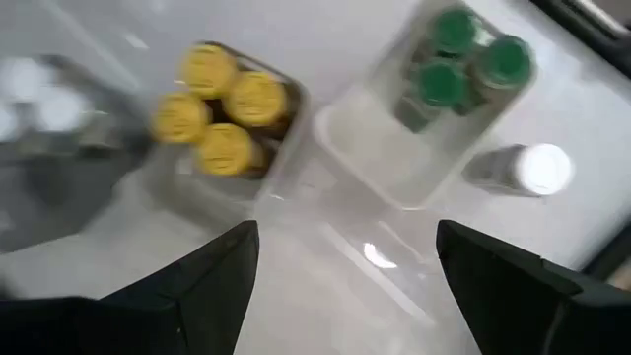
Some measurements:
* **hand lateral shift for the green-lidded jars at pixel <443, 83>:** right: 95 mm
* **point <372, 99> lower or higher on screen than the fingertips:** higher
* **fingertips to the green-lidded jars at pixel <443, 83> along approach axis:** 192 mm
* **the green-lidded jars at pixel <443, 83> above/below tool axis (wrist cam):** up: 36 mm
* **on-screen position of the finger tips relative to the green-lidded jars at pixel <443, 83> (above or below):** below
